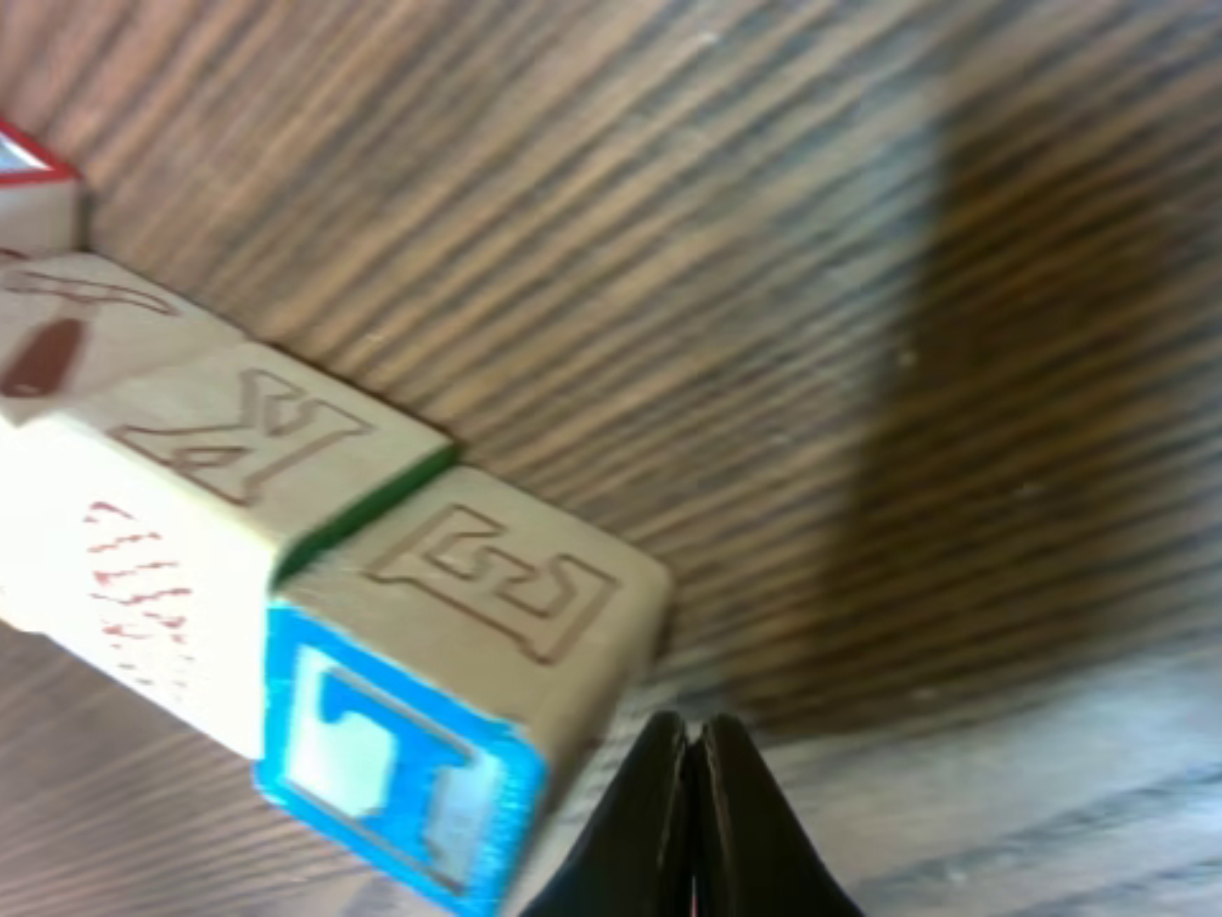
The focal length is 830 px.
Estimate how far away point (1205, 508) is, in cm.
7.2
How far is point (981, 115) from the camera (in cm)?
6.6
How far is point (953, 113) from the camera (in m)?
0.067
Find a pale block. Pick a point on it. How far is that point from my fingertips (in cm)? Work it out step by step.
Where the fingertips would meet: pixel (688, 758), depth ~ 9.5 cm
Pale block: pixel (462, 635), depth ~ 8.0 cm
Forward = object depth - fingertip depth = 8.0 - 9.5 = -1.5 cm
Right of the fingertips ~ -2.2 cm
Down from the fingertips ~ -1.7 cm
Distance = sqrt(forward**2 + right**2 + down**2) = sqrt((-1.5)**2 + (-2.2)**2 + (-1.7)**2) = 3.2 cm
